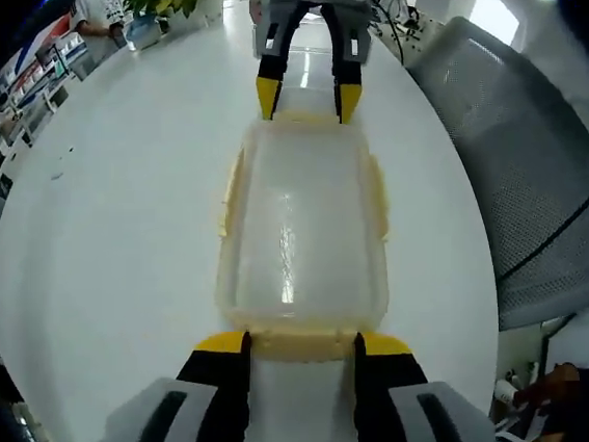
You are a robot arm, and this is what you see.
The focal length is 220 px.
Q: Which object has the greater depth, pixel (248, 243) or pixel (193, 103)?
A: The farther one is pixel (193, 103).
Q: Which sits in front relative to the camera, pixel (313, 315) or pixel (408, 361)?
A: I'd say pixel (408, 361).
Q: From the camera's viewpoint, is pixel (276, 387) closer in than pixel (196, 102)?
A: Yes
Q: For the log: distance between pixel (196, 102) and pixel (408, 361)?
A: Around 0.309 meters.
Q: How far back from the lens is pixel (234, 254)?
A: 0.143 meters.
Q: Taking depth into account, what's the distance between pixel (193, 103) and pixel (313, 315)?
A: Somewhere around 0.266 meters.
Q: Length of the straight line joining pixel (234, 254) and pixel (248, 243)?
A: The distance is about 0.012 meters.
